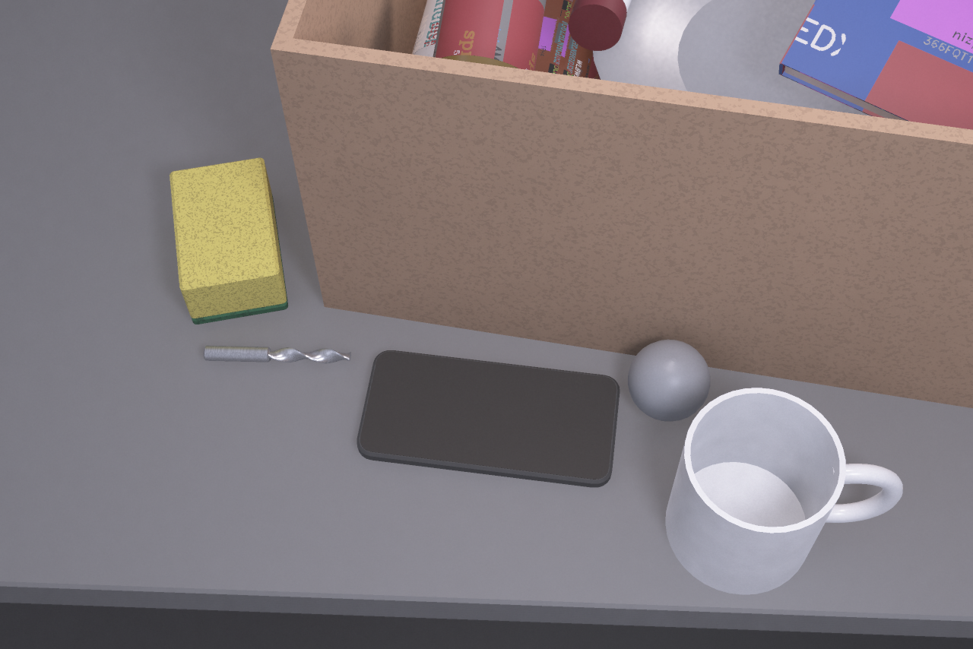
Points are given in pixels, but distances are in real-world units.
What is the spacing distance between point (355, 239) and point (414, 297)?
5.9 centimetres

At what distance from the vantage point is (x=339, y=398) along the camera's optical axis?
0.75 metres

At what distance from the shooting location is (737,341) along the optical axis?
28.72 inches

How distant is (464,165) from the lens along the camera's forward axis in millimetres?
641

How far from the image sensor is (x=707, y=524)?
635 millimetres

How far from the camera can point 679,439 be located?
2.406 feet

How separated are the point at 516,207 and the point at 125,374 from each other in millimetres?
262

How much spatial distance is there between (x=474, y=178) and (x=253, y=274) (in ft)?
0.55

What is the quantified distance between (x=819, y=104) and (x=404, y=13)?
0.27m

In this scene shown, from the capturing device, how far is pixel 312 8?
0.62m

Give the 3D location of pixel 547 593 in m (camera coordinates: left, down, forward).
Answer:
(-0.032, 0.143, 0.686)

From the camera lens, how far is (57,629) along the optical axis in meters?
1.61

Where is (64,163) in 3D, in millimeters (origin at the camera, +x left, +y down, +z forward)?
(275, -105, 842)

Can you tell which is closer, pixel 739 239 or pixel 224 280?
pixel 739 239

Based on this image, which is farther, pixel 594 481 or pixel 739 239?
pixel 594 481

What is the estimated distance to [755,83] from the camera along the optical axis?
780mm

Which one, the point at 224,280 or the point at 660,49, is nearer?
the point at 224,280
